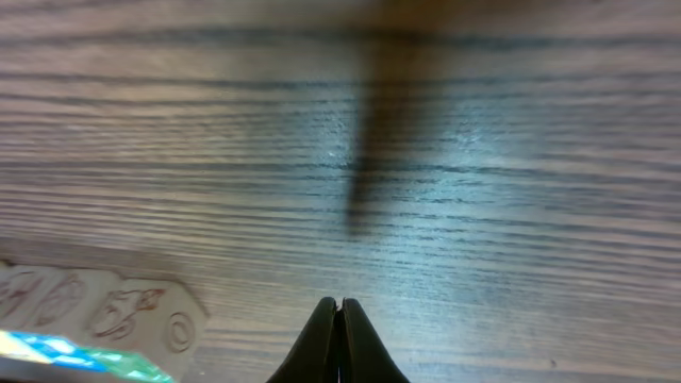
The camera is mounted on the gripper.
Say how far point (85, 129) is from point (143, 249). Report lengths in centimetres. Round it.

5cm

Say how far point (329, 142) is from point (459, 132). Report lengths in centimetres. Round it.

3cm

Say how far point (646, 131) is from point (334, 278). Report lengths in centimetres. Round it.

9cm

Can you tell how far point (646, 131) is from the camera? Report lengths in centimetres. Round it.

7cm

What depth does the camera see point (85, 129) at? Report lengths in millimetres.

93mm

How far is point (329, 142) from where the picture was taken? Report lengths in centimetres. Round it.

8cm

